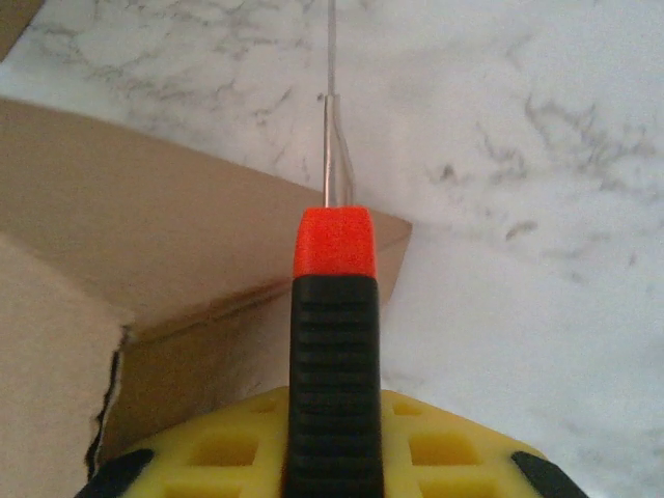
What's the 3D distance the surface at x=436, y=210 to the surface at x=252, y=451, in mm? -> As the crow flies, the surface at x=436, y=210 to the surface at x=252, y=451 is 167 millimetres.
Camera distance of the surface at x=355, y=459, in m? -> The surface at x=355, y=459 lies at roughly 0.061 metres from the camera.
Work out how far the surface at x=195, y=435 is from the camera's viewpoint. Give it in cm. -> The surface at x=195, y=435 appears at a camera distance of 7.2 centimetres.
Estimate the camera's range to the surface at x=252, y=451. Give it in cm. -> The distance from the camera to the surface at x=252, y=451 is 6.9 centimetres.
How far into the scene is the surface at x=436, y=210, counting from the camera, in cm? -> The range from the camera to the surface at x=436, y=210 is 21.1 centimetres.
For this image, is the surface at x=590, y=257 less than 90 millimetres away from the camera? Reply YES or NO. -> NO.
